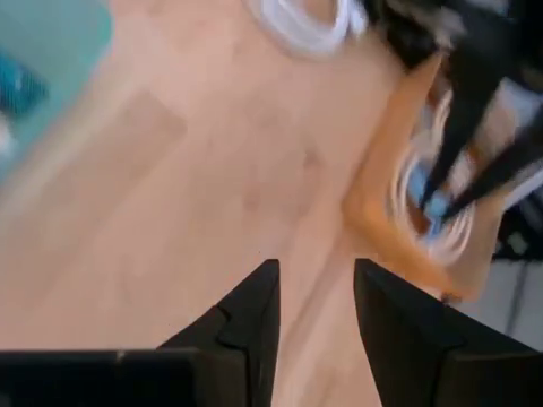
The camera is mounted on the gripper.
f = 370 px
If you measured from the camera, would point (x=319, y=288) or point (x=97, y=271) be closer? point (x=97, y=271)
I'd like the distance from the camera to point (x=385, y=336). 3.1in
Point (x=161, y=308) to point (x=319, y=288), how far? 6.3in
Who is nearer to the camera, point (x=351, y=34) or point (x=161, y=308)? point (x=161, y=308)
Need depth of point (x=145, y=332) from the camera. 11.0in
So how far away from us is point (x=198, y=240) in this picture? 12.3in
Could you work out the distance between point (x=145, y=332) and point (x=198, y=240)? 3.2in
